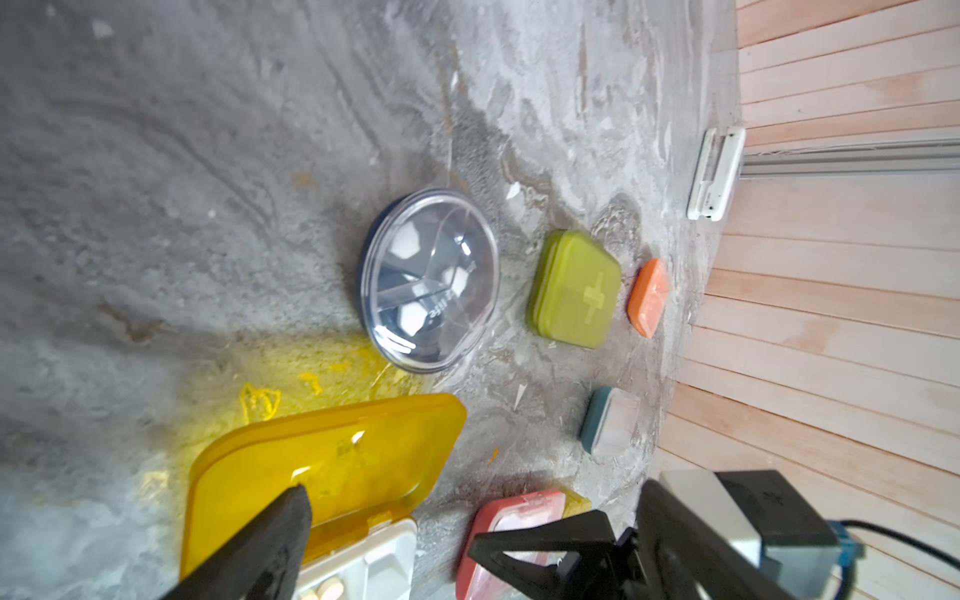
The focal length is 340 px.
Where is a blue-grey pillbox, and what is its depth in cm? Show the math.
Location: (611, 422)
Endpoints: (599, 457), (619, 389)
Size in pixels = sqrt((619 - 599)**2 + (457 - 389)**2) = 71 px
Actual size ~ 6.8 cm
Depth = focal length * actual size / size in pixels = 340 * 6.8 / 71 = 32.6 cm
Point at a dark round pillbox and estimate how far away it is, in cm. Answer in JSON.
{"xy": [428, 281], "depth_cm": 15.0}
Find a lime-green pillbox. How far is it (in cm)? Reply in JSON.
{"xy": [574, 291], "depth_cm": 22.3}
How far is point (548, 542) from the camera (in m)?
0.18
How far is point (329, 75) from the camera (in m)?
0.11
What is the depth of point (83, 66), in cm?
7.7
